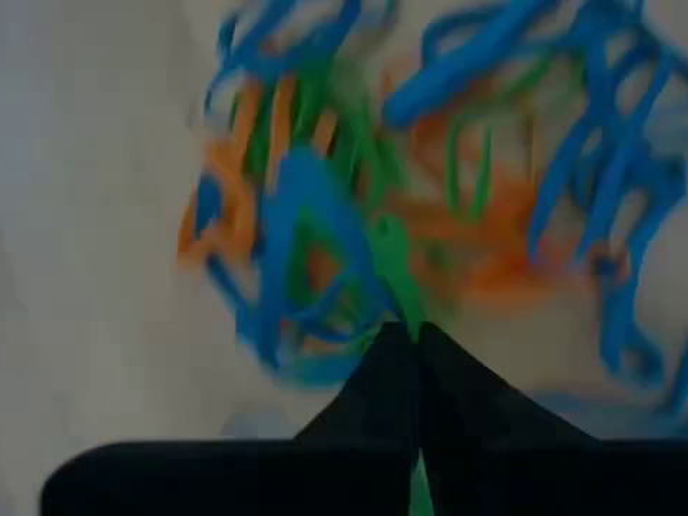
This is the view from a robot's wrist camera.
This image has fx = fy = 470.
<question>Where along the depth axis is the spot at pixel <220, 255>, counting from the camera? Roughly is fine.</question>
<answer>approx. 19 cm</answer>
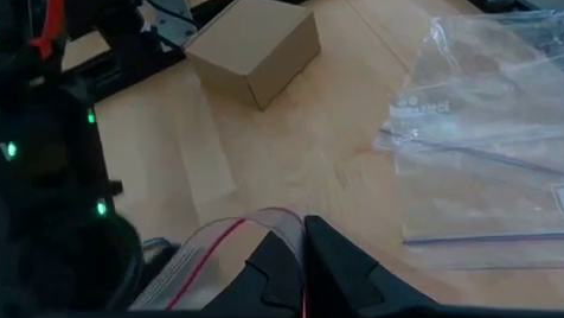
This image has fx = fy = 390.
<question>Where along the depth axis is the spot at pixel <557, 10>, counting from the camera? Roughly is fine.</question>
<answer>approx. 34 cm</answer>
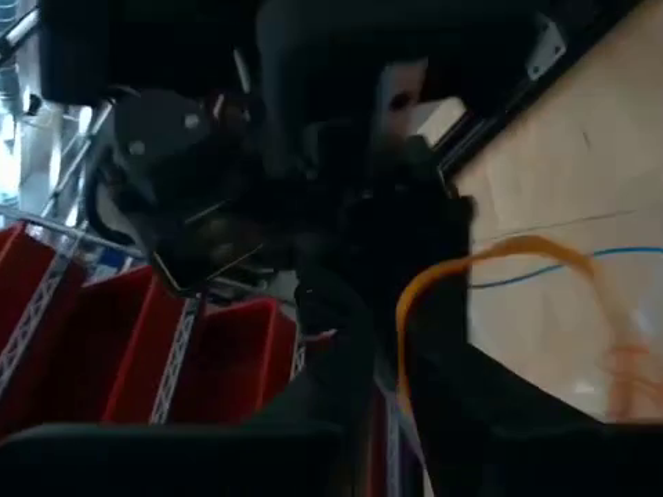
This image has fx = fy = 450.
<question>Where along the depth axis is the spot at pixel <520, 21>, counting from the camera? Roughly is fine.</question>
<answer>approx. 9 cm</answer>
